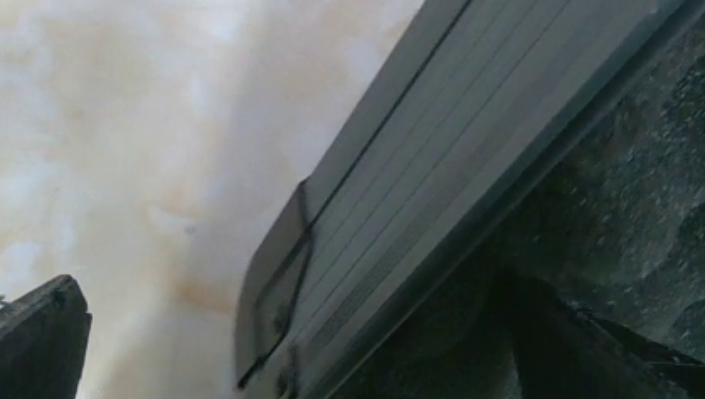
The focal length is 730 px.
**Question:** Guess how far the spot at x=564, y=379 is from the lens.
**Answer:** about 4.8 inches

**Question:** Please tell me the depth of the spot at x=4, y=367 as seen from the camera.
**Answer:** about 4.1 inches

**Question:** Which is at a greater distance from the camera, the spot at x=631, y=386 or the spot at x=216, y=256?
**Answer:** the spot at x=216, y=256

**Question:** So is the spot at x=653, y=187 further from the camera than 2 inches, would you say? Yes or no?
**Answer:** yes

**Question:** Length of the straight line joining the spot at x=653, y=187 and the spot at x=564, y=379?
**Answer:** about 1.5 inches

